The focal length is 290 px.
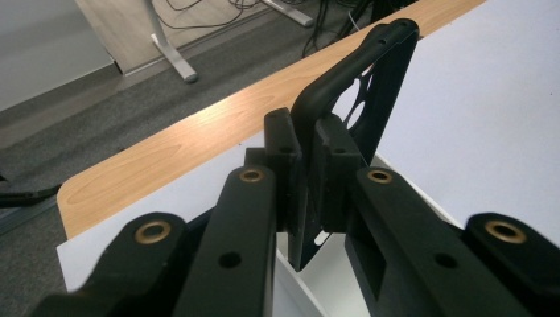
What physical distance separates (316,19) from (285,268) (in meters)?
1.84

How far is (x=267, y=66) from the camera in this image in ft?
4.94

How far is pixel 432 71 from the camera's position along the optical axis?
0.39 metres

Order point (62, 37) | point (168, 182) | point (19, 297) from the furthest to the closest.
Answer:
point (62, 37), point (19, 297), point (168, 182)

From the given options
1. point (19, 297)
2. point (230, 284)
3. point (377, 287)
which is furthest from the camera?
point (19, 297)

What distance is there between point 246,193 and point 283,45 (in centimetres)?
167.0

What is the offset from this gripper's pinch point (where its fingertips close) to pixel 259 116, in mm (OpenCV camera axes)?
(-32, -52, 278)

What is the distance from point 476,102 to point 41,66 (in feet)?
5.33

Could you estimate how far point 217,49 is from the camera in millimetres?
1618

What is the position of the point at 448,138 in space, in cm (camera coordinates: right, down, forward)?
(19.0, -2.3, 32.2)

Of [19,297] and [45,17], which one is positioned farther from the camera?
[45,17]

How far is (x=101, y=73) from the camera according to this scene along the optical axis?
1.44 m

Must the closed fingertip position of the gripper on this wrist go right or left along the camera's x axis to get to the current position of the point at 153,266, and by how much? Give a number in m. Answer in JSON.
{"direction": "left", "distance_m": 0.029}

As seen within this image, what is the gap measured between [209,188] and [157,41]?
162.8 centimetres

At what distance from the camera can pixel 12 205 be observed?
39.84 inches

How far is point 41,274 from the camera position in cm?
93.2

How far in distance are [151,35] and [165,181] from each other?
1737mm

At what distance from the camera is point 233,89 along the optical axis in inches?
55.61

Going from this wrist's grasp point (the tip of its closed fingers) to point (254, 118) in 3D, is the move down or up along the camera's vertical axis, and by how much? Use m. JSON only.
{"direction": "up", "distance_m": 0.050}

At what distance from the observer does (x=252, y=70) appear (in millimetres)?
1491

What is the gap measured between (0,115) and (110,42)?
2.241ft

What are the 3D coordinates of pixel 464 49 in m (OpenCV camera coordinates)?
(0.269, -0.160, 0.416)

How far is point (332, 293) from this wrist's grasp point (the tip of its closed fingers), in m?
0.17

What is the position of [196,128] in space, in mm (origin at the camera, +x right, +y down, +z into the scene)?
(-111, -40, 378)

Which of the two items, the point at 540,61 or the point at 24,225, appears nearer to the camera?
the point at 540,61

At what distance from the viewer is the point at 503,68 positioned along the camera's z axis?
38.8 centimetres

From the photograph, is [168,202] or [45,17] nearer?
[168,202]
